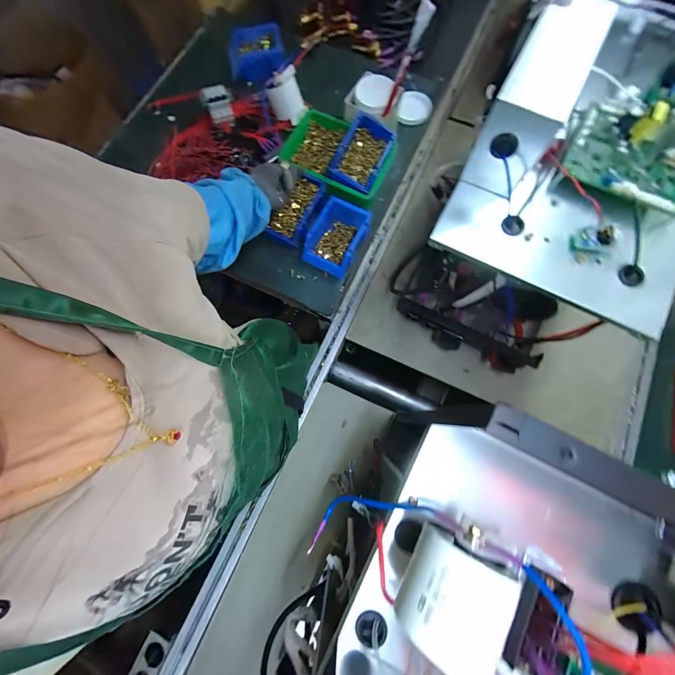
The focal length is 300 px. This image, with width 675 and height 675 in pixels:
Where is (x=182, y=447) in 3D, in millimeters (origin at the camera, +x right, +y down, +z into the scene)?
(-112, 79, 215)

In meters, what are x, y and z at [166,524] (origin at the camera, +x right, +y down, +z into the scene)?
(-0.116, 0.127, 0.202)

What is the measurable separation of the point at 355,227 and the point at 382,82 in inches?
13.54

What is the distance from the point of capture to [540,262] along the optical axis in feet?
1.520

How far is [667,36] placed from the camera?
1.423 ft

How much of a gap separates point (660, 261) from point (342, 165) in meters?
0.604

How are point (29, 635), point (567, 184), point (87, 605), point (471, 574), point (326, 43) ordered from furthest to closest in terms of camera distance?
1. point (326, 43)
2. point (567, 184)
3. point (471, 574)
4. point (87, 605)
5. point (29, 635)

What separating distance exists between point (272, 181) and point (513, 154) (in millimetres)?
413

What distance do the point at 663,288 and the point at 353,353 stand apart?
0.724 metres

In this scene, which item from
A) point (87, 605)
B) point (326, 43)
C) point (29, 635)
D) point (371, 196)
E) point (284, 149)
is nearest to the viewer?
point (29, 635)

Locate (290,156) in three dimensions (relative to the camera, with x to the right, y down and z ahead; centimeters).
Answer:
(-12.0, -45.8, 75.2)

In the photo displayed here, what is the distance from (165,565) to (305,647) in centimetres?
25.6

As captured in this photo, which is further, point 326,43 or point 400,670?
point 326,43

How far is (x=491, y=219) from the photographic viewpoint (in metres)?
0.428

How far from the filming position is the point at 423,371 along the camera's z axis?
0.671 m

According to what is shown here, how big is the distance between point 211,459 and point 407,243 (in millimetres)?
662

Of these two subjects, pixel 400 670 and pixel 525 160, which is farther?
pixel 525 160

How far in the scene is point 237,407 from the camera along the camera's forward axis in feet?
0.818

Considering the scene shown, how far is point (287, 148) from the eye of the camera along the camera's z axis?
2.471 feet

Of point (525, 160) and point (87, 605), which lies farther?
point (525, 160)

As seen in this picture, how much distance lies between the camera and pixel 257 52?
2.603 ft

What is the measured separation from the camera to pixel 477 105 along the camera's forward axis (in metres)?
0.840

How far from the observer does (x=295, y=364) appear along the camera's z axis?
51.9 centimetres
